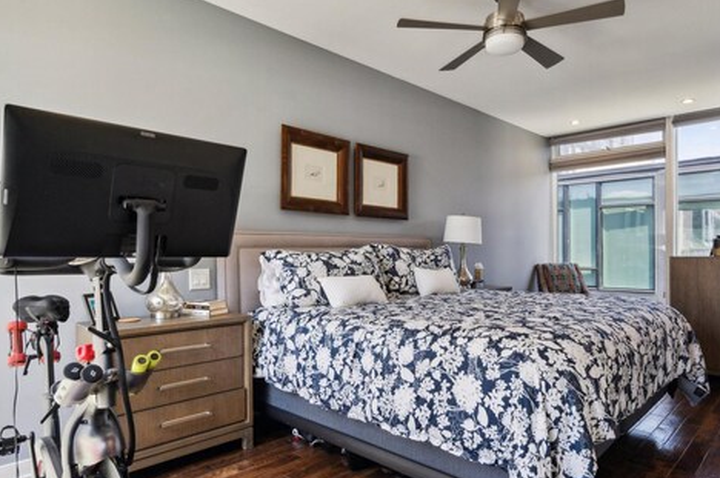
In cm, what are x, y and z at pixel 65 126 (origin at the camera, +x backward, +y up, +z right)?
(-109, 24, -63)

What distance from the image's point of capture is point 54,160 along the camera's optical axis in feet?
3.54

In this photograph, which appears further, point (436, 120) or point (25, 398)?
point (436, 120)

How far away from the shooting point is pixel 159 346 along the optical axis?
2.34 metres

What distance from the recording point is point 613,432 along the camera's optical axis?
1.67 meters

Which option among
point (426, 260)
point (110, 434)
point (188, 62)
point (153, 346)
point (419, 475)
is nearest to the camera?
point (110, 434)

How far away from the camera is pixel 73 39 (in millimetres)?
2620

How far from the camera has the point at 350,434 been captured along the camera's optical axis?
233 cm

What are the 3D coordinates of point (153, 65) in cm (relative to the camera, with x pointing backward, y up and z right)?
(-288, 100, -117)

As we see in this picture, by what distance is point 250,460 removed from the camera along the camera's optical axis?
8.28ft

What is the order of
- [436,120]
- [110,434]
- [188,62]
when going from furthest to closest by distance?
[436,120]
[188,62]
[110,434]

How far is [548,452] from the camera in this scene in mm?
1523

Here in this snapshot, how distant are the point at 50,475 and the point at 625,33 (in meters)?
3.95

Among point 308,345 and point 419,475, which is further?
point 308,345

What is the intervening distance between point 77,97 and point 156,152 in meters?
1.80

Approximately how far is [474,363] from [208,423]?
4.89 ft

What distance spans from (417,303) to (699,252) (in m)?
4.27

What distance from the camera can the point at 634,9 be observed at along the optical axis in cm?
296

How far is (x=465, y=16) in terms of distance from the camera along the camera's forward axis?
10.2 ft

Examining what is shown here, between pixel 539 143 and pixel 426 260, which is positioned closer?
pixel 426 260

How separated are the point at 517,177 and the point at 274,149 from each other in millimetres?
3448

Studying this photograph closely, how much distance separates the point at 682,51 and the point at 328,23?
2.72 metres

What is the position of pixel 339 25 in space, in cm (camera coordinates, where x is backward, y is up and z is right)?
(-331, 146, -13)
